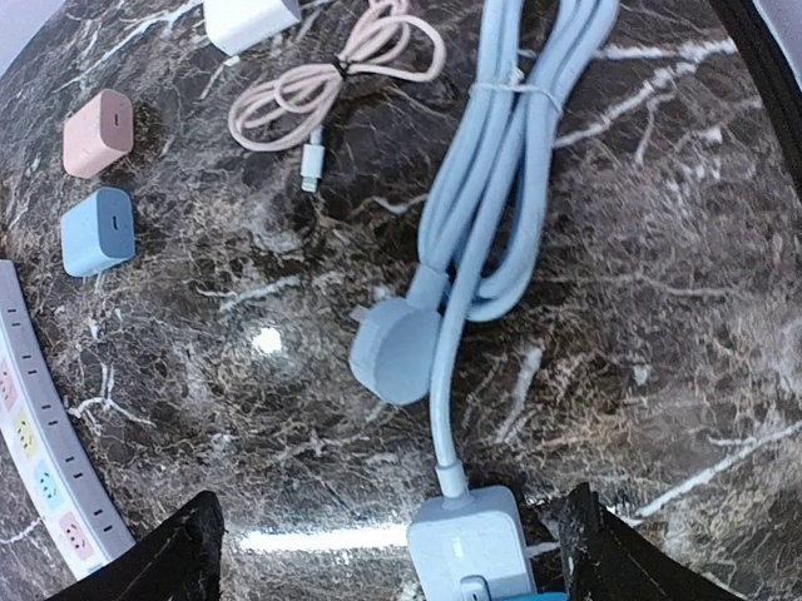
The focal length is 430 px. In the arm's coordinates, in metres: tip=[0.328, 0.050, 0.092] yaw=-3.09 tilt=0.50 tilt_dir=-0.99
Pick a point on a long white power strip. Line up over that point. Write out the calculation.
Long white power strip: at (82, 520)
Going straight down, the gripper lands at: (437, 436)
Error right in the picture ≈ -0.231 m
Error up in the picture ≈ -0.096 m
Picture right, in the arm's axes = (cos(yaw), sin(yaw)) = (cos(-3.09), sin(-3.09)) = (-0.999, -0.052)
Picture up, in the arm's axes = (-sin(yaw), cos(yaw)) = (0.052, -0.999)
Move = error right × picture right + error up × picture up = -0.231 × (-0.999, -0.052) + (-0.096) × (0.052, -0.999) = (0.226, 0.108) m
Goal = tip + move = (0.328, 0.050) + (0.226, 0.108) = (0.554, 0.158) m
Length of the move = √(0.226² + 0.108²) = 0.250 m
Lined up before moving (within 0.02 m)? 0.250 ≥ 0.02, so no
